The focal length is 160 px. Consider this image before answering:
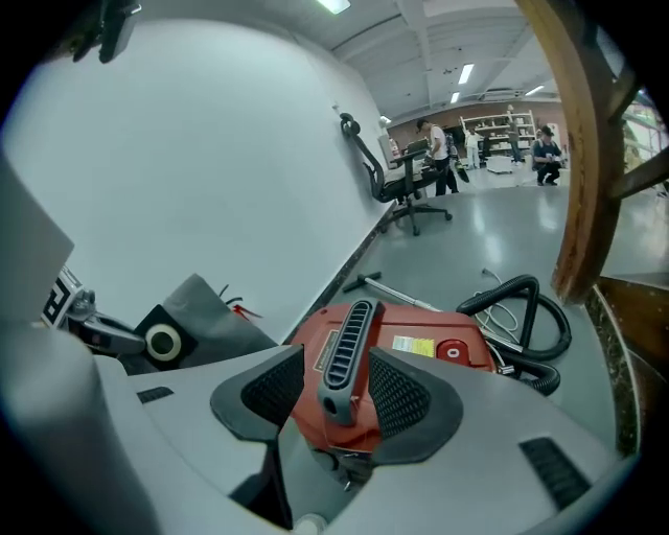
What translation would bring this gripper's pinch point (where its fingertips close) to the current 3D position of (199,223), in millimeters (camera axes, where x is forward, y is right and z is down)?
(338, -482, -215)

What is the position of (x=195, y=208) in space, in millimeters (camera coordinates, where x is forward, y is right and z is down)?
(430, -501, -214)

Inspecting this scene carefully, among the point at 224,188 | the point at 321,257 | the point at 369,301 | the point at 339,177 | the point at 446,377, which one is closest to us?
the point at 446,377

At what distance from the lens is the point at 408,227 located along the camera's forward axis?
1439 millimetres

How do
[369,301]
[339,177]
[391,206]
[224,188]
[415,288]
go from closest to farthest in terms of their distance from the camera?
[369,301], [224,188], [415,288], [339,177], [391,206]

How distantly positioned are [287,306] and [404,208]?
1.423 metres

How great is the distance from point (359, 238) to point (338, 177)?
51.8 centimetres

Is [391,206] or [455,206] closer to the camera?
[455,206]

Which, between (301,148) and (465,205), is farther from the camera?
(465,205)

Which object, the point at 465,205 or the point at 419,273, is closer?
the point at 419,273

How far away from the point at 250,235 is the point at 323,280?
494 millimetres

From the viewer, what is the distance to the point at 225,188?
0.510 metres

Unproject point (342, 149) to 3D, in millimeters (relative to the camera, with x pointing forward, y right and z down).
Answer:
(1152, 45, -1004)

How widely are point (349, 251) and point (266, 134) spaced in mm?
913

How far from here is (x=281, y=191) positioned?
0.721 meters

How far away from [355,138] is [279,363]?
4.975 ft

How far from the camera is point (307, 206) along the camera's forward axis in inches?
33.90

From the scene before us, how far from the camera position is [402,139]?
4454 mm

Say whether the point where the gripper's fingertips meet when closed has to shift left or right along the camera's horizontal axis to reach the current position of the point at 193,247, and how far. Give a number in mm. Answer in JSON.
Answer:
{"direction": "left", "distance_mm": 487}

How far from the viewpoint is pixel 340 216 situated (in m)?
1.099

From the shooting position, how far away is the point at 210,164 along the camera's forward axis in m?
0.449

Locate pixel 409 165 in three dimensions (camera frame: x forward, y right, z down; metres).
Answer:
(0.985, 0.532, -0.760)

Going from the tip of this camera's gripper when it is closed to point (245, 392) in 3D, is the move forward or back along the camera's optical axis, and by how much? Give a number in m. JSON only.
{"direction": "back", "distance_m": 0.055}

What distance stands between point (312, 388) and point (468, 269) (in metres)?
0.961

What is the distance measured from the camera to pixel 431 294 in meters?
0.717

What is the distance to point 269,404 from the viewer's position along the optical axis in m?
0.065

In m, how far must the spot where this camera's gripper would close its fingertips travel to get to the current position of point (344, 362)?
0.047
